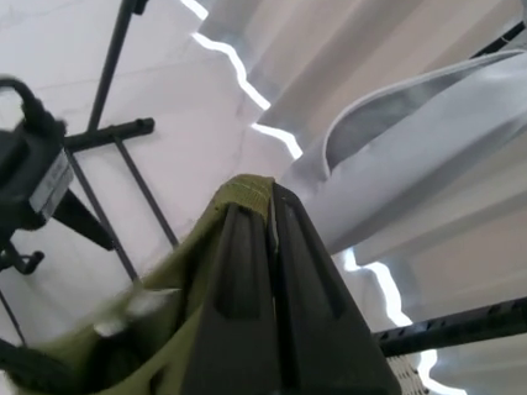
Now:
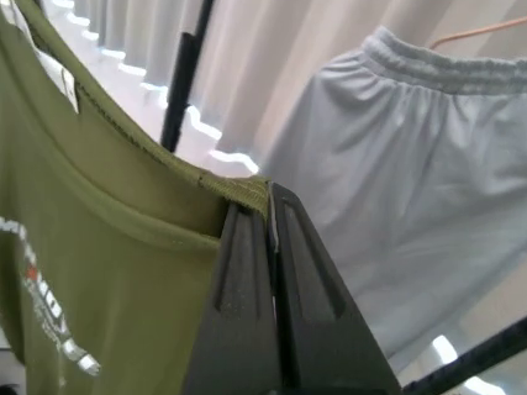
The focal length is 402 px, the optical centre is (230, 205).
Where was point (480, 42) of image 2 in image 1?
out of view
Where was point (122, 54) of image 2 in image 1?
out of view
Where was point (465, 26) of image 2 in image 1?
out of view
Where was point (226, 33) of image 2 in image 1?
out of view
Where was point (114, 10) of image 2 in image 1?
out of view
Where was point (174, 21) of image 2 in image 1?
out of view
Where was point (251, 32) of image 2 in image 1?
out of view
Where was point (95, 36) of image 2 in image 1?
out of view
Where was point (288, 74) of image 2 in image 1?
out of view
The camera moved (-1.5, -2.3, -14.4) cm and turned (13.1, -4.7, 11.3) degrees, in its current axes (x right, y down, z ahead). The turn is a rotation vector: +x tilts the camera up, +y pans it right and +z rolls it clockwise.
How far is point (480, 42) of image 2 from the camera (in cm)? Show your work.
Same point in image 1: out of view, so can't triangulate
Estimated depth ≈ 98.8 cm
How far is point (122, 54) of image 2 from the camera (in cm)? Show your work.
Same point in image 1: out of view, so can't triangulate
Estimated depth ≈ 199.9 cm
